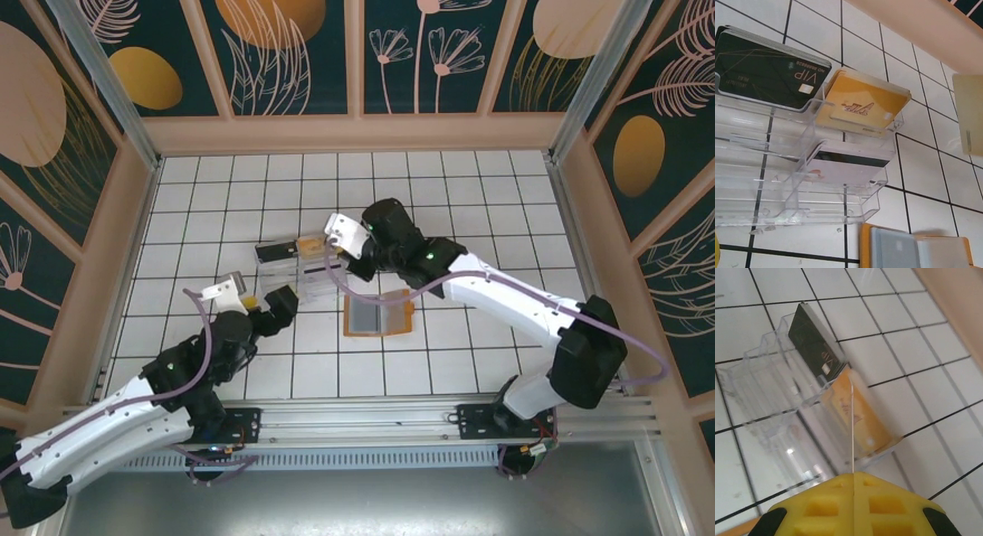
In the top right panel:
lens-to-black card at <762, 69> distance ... 217 mm
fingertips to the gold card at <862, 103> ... 192 mm
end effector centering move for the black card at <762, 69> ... 72 mm to the left; 22 mm up
